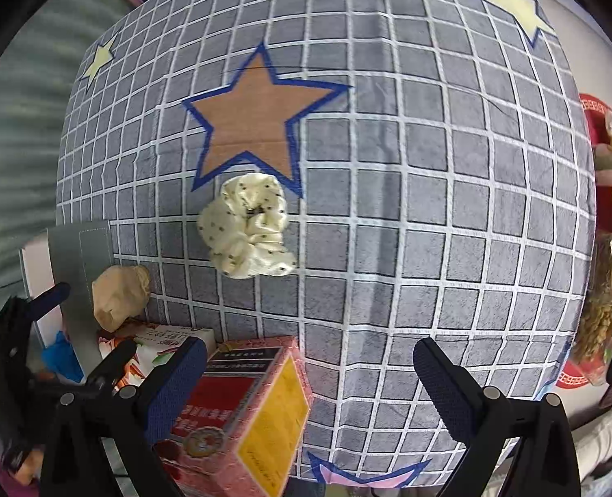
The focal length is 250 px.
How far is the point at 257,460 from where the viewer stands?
99 mm

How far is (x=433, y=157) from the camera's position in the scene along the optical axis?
16.4 centimetres

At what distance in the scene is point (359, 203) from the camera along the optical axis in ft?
0.597

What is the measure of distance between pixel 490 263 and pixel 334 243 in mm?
131

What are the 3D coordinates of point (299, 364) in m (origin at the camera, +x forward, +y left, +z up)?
(0.201, 0.006, -0.100)

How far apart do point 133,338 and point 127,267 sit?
0.072 metres

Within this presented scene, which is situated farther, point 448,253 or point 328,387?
point 328,387

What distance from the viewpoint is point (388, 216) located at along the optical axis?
17.8cm

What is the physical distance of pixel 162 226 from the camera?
0.735 feet

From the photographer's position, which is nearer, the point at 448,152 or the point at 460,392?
the point at 460,392

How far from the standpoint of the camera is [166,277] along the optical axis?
0.232 metres

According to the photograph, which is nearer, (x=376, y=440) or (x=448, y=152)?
(x=448, y=152)

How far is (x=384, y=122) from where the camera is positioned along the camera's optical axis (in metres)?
0.168

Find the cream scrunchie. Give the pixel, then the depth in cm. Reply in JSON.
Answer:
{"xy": [248, 227], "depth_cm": 16.5}

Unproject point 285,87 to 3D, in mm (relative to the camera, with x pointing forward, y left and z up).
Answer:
(179, 17, 136)

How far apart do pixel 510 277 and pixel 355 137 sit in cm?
17.2

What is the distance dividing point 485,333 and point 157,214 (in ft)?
1.089

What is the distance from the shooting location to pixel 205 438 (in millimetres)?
94
